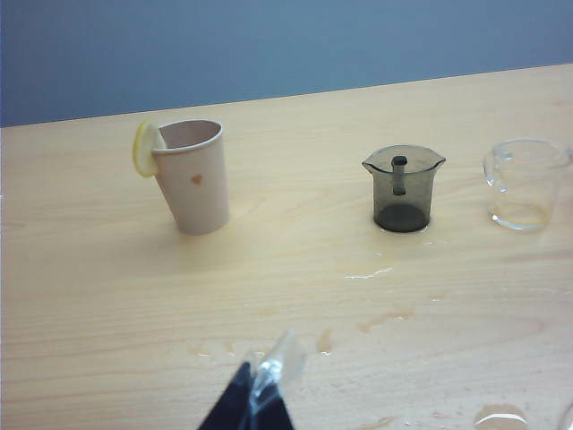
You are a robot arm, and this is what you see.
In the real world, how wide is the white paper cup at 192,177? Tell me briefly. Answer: The white paper cup at 192,177 is approximately 2.4 inches in width.
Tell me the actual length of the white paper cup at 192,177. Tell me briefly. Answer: Judging from the image, the white paper cup at 192,177 is about 4.3 inches long.
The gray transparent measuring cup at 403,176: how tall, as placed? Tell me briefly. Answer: As it sits, the gray transparent measuring cup at 403,176 is 2.4 inches tall.
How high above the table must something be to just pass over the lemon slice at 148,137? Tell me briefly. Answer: The top of the lemon slice at 148,137 is 4.5 inches above the table.
